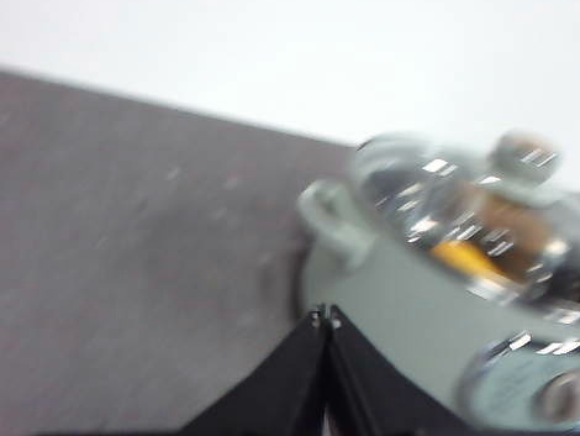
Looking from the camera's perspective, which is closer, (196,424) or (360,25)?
(196,424)

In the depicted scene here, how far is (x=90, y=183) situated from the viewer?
1.852 ft

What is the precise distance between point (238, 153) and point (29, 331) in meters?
0.383

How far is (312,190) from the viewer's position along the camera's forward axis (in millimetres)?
407

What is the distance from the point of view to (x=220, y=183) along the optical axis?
0.637 m

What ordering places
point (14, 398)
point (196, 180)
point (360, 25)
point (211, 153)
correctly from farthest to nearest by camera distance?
point (360, 25) > point (211, 153) > point (196, 180) > point (14, 398)

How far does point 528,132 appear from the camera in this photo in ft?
2.962

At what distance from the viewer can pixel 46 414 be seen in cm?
33.6

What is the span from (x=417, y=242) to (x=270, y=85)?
1.692 ft

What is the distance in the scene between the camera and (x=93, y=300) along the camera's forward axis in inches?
16.78

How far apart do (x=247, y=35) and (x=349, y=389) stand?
2.384ft

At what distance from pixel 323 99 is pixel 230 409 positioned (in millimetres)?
770

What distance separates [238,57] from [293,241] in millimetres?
326

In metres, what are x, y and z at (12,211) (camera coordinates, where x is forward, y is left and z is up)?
(0.494, 0.234, 0.005)

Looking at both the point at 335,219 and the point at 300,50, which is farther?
the point at 300,50

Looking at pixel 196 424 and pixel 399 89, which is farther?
pixel 399 89

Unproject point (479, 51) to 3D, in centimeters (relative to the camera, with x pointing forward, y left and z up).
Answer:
(81.4, -28.1, 24.7)

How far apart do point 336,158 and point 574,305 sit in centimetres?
49.8

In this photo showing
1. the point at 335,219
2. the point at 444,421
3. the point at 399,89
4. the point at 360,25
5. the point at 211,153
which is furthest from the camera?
the point at 399,89

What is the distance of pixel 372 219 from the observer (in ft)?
1.211

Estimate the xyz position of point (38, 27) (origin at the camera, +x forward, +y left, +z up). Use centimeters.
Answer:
(72.1, 31.3, 23.8)

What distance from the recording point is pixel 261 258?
1.748 feet

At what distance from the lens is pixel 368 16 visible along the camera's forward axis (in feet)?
2.515
